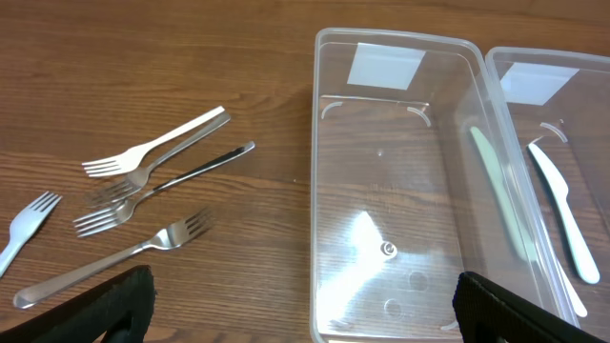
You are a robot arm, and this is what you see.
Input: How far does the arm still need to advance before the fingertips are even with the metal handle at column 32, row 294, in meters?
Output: 0.132 m.
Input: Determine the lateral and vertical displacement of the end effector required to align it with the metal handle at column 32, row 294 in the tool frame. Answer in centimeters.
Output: Left by 25.0 cm, down by 15.2 cm.
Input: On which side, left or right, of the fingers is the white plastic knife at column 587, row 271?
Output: Right.
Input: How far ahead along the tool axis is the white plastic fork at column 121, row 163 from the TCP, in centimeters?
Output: 24.4 cm.
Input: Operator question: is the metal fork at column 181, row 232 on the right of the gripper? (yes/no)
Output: No.
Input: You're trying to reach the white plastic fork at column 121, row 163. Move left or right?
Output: Left.
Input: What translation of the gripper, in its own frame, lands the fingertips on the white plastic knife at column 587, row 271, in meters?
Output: Right by 0.300 m, down by 0.165 m, forward by 0.177 m.
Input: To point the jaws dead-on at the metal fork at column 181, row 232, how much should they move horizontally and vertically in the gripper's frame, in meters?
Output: Left by 0.127 m, down by 0.122 m.
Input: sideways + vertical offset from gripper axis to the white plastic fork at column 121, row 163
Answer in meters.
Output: Left by 0.207 m, down by 0.071 m.
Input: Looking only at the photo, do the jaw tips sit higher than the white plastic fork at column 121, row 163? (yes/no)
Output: No.
